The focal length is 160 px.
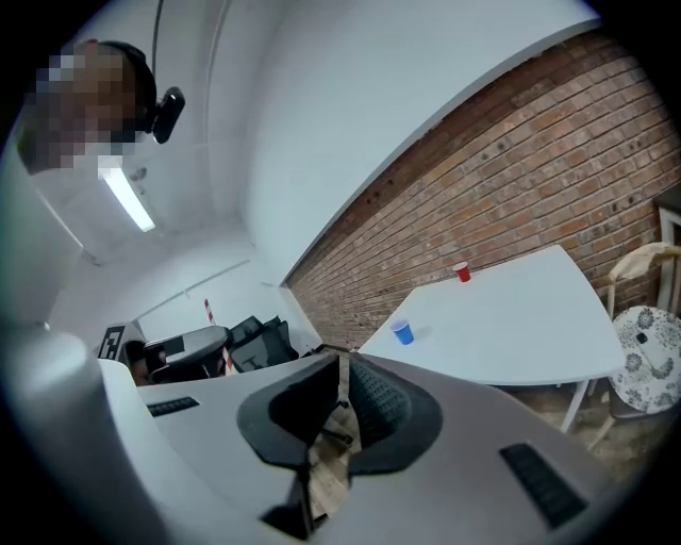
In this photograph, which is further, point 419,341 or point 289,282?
point 289,282

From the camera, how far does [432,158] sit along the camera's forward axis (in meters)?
0.635

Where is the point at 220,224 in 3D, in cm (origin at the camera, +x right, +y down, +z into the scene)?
(-244.1, -96.8, 267.0)

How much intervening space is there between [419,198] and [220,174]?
2670 mm

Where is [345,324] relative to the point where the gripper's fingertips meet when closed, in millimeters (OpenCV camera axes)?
(16, 589, 1873)

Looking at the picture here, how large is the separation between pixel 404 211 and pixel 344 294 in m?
1.071

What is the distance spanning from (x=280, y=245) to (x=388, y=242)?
145.3 cm

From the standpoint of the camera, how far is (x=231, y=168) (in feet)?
6.074

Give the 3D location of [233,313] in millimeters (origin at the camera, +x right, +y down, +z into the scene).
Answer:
(-1936, 705, 2461)

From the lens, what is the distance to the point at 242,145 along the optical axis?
1.605 m

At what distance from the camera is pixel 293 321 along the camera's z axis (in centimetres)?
290.2

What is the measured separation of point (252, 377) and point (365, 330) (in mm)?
1769

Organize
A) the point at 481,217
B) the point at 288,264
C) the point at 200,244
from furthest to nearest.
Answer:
the point at 200,244 > the point at 288,264 > the point at 481,217

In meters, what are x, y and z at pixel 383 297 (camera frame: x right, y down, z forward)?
(0.320, 0.201, 1.300)

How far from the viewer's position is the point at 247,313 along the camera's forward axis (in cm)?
257.7

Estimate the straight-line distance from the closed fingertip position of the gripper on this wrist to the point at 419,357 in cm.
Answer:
48.0

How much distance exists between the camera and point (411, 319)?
0.704 meters

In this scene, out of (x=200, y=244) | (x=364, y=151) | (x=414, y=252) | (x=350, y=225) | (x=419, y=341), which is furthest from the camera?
(x=200, y=244)

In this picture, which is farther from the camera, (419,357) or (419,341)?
(419,341)

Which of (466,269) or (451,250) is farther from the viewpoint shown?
(451,250)

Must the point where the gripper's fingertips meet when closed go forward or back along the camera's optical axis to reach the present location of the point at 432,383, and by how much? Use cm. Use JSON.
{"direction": "back", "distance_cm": 4.4}

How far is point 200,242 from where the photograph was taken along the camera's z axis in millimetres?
2419

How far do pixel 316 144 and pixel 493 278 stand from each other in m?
1.249

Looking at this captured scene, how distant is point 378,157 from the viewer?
0.688m

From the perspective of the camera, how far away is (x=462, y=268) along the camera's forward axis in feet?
2.202

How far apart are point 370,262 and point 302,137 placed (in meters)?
1.057

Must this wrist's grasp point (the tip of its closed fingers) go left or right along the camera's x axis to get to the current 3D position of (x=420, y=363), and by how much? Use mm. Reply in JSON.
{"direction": "right", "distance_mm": 239}
